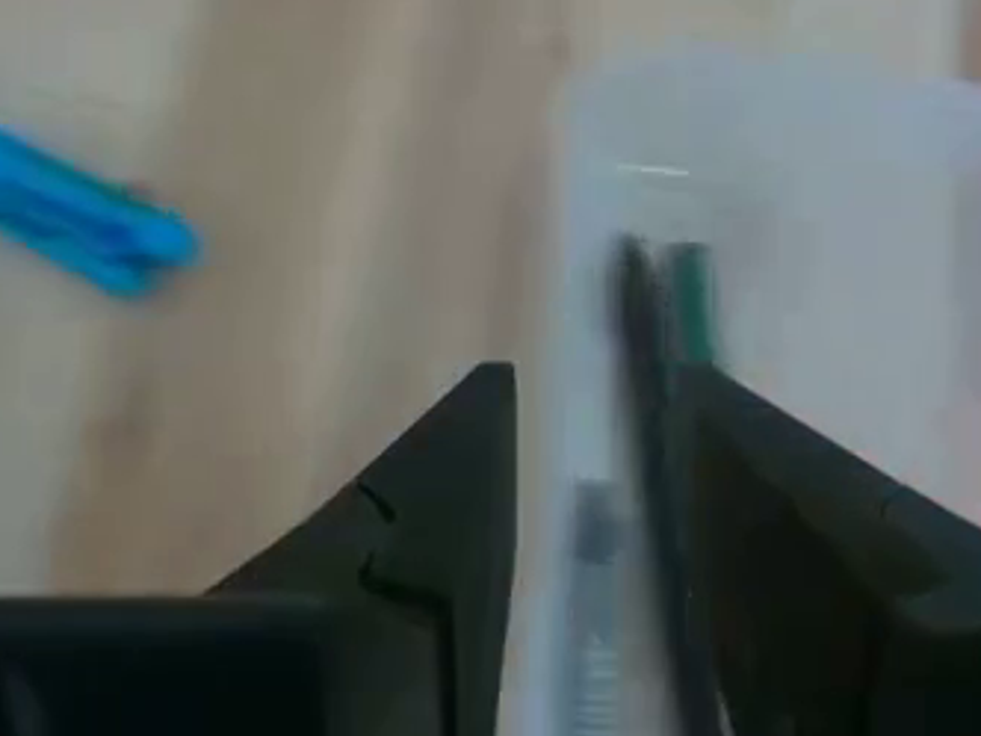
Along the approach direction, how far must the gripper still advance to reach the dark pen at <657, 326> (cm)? Roughly 8.7 cm ahead of the tips.
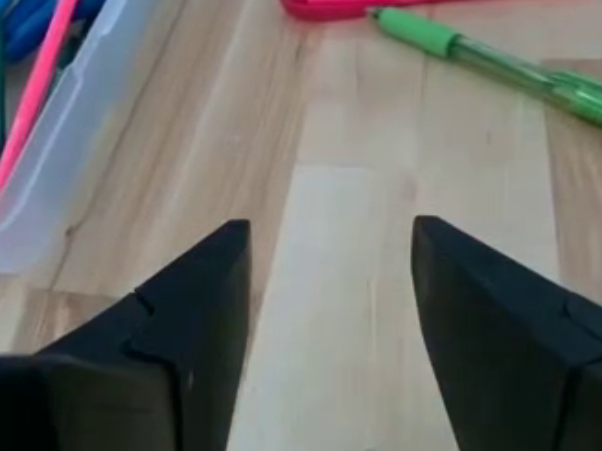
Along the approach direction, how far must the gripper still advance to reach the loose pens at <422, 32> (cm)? Roughly 14.8 cm ahead of the tips.
